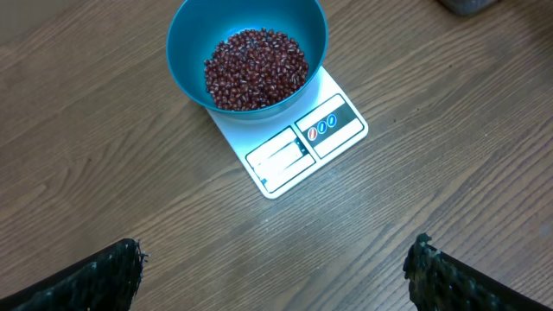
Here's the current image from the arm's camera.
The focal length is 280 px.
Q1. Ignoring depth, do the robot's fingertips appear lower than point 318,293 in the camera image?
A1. no

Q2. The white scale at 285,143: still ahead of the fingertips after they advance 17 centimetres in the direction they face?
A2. yes

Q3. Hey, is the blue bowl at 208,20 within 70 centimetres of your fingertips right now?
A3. yes

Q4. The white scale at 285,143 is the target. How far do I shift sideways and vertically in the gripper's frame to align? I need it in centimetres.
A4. right by 1.0 centimetres, then down by 6.5 centimetres

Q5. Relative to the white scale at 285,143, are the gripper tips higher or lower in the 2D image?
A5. lower

